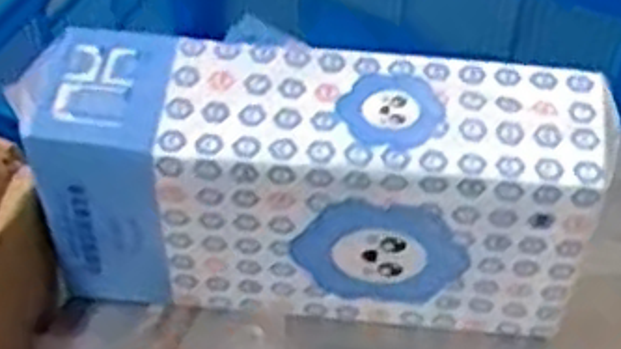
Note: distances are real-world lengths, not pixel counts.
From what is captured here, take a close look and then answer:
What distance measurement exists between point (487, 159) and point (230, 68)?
0.169 metres

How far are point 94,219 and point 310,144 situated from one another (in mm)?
172

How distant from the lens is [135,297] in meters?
0.766

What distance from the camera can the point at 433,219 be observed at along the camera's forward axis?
0.632m

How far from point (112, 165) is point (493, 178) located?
0.234 m

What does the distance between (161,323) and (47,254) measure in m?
0.090

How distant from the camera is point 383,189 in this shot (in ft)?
2.006

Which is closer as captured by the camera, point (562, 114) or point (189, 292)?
point (562, 114)

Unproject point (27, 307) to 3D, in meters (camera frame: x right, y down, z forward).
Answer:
(-0.200, 0.094, 0.776)

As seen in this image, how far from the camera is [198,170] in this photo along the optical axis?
630 mm

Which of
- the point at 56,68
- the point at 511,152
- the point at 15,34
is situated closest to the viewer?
the point at 511,152

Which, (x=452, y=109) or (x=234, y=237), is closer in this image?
(x=452, y=109)

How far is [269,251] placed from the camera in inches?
26.99

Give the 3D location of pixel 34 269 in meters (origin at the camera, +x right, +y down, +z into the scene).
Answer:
(-0.188, 0.065, 0.748)

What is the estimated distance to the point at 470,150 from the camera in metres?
0.603

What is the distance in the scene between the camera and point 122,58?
0.668m

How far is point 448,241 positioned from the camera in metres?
0.648

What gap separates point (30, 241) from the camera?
2.374 feet

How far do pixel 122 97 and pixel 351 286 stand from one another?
0.620ft

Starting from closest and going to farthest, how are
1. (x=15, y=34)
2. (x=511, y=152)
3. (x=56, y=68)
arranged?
(x=511, y=152), (x=56, y=68), (x=15, y=34)

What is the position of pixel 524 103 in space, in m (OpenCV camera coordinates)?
(0.122, -0.040, 0.626)

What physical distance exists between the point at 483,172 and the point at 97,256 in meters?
0.276

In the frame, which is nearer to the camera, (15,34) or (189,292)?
(189,292)
